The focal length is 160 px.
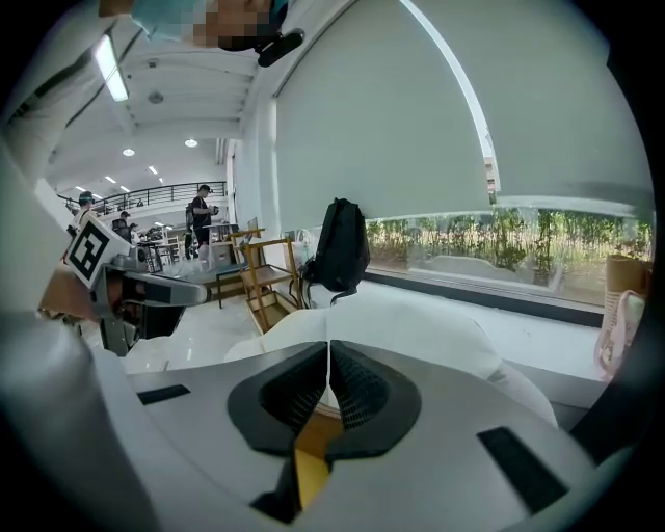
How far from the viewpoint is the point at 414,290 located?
0.69m

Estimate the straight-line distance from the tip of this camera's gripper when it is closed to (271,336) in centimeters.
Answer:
49.6

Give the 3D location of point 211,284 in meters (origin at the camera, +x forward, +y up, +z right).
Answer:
(1.856, -0.294, -1.690)

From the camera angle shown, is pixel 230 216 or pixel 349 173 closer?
pixel 349 173

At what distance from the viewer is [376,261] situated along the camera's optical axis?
3.380 ft

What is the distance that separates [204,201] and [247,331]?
2.67m

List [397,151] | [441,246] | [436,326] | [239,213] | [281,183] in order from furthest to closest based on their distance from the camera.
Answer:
[239,213] > [281,183] > [441,246] > [397,151] > [436,326]

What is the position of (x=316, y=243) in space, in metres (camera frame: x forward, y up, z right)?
(1.140, 0.143, -0.123)

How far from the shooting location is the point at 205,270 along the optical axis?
2.22m

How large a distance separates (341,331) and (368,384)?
0.41 m

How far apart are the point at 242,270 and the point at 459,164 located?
1.59 metres

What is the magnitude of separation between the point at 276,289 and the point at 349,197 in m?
1.06

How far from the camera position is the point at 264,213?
1583 mm

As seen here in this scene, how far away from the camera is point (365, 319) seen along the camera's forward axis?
423 millimetres

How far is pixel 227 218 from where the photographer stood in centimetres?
623.7

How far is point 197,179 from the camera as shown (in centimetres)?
515.4

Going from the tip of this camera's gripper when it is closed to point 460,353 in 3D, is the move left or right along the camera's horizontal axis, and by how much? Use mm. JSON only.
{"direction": "right", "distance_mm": 263}

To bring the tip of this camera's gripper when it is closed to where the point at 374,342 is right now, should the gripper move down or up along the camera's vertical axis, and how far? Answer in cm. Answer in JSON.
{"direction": "down", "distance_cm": 15.5}

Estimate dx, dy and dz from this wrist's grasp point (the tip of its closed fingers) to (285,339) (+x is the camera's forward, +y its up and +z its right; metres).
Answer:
(0.383, -0.205, -0.155)

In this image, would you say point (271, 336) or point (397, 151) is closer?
point (271, 336)

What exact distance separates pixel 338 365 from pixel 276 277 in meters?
0.84

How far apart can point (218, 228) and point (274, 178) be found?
57.63 inches

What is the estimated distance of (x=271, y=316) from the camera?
4.093ft

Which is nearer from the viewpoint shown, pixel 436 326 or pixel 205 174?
pixel 436 326

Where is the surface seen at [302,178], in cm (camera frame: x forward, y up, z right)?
(114.6, 67.4, -24.0)

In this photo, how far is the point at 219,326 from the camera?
1.16 meters

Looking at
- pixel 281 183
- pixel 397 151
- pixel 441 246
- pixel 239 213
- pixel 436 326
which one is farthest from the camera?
pixel 239 213
